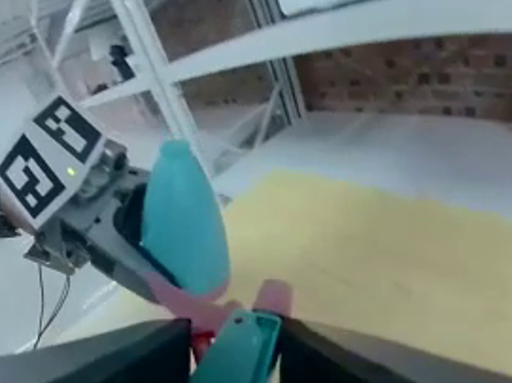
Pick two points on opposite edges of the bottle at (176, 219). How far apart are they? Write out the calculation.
Actual size ≈ 6.3 cm
Edge pixels: (141, 225), (219, 212)
Size in the image = √((219 − 141)² + (225 − 212)²) = 79 px
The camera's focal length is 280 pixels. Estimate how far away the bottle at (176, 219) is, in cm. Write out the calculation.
Depth = focal length × actual size ÷ size in the image = 280 × 6.3 ÷ 79 = 22.3 cm
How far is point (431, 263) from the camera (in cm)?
32.6
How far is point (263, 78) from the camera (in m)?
1.49
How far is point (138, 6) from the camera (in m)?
0.77
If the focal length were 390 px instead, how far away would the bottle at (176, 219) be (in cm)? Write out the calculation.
Depth = focal length × actual size ÷ size in the image = 390 × 6.3 ÷ 79 = 31.1 cm
